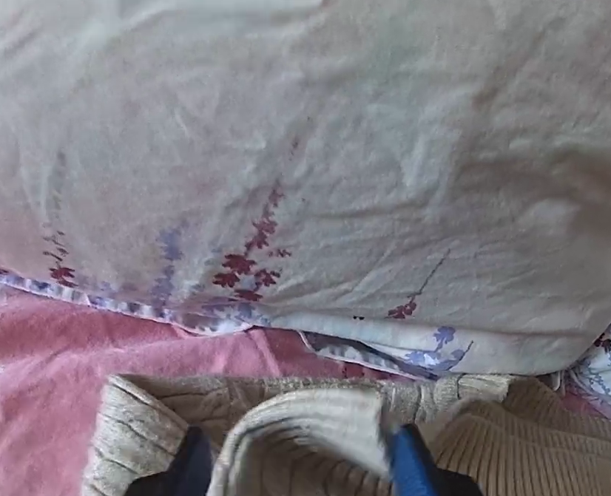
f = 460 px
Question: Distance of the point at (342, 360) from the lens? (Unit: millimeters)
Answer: Roughly 197 mm.

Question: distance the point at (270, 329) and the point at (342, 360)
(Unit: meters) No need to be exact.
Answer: Looks like 0.04 m.

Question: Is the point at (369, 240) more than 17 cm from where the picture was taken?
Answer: no

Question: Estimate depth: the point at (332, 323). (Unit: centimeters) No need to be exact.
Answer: Looks like 18 cm.

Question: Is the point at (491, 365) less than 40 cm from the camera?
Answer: yes

